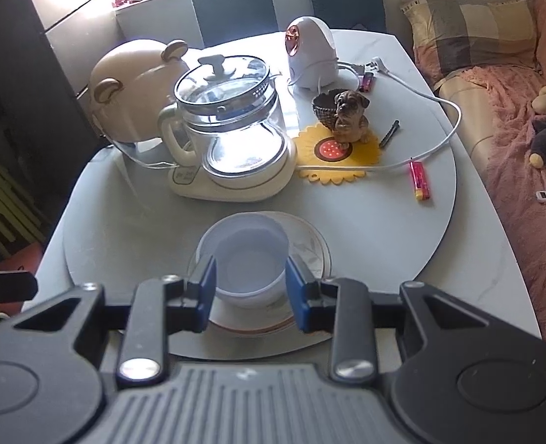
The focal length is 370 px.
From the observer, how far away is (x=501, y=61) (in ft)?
4.587

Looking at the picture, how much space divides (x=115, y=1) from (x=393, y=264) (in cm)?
190.9

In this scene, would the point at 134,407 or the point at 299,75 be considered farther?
the point at 299,75

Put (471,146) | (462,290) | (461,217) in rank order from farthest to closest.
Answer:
(471,146)
(461,217)
(462,290)

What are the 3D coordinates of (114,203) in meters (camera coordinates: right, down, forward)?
(-0.319, -0.031, 0.695)

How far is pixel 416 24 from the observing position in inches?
57.36

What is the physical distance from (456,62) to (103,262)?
163.0 centimetres

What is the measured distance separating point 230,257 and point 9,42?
1516mm

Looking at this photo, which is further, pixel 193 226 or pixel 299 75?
pixel 299 75

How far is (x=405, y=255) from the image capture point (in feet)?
1.655

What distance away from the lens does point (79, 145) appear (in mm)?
1610

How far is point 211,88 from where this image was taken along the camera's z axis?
49.6 cm

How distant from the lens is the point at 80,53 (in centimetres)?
135.8

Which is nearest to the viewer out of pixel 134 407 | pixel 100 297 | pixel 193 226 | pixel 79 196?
pixel 134 407

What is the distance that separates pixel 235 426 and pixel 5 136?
2589mm

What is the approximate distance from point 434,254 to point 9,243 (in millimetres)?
1891

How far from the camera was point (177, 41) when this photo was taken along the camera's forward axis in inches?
24.99

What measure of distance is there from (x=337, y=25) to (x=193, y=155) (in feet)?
4.336

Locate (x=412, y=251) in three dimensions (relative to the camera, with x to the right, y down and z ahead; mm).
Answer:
(203, 46, 506)

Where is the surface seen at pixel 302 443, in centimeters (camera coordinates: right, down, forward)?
(0.4, 3.1, 4.5)

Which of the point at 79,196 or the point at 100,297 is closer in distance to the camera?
the point at 100,297

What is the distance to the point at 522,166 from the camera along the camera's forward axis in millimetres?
1014

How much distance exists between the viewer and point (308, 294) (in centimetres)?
10.2
